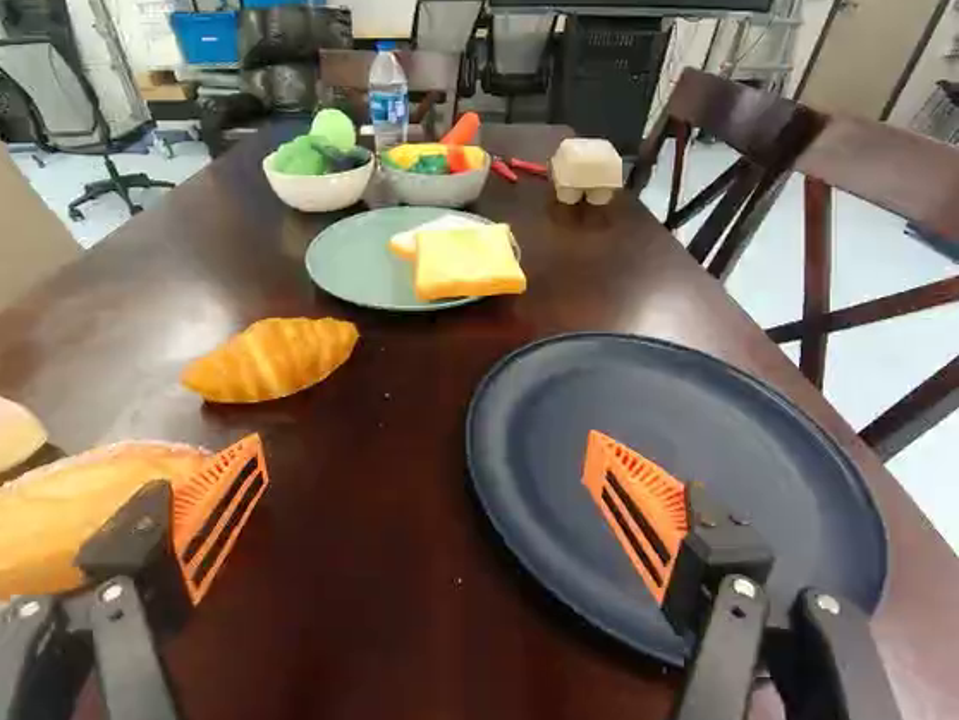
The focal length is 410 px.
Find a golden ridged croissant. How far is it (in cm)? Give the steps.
Position in the image: (274, 361)
Edges: (185, 384), (357, 333)
Size in the image = sqrt((357 - 185)^2 + (384 - 333)^2) = 179 px
Physical size: about 14.4 cm
Distance = focal length * physical size / size in the image = 410 * 14.4 / 179 = 33.0 cm
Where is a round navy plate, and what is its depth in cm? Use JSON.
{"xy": [633, 382], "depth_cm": 34.1}
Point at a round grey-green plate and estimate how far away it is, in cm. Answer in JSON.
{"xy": [351, 262], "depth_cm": 49.8}
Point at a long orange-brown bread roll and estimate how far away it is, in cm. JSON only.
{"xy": [57, 528], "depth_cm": 19.2}
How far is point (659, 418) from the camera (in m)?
0.313
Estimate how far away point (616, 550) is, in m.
0.233
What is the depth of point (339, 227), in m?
0.551
